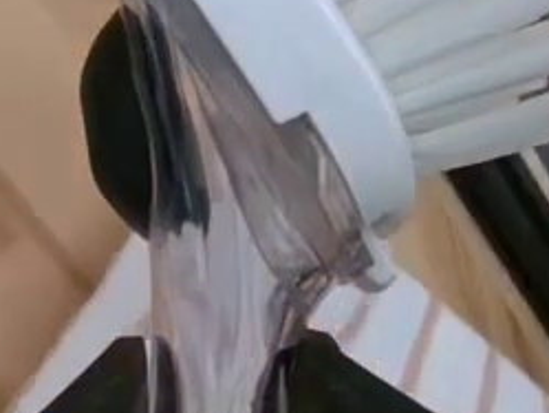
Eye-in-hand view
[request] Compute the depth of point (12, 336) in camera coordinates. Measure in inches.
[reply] 9 in
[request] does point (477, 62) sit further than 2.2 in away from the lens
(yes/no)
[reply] yes
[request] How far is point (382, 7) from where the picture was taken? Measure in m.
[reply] 0.11 m
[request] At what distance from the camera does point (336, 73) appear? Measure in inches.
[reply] 4 in
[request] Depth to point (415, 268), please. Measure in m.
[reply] 0.31 m
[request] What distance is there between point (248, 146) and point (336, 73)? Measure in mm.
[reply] 16 mm
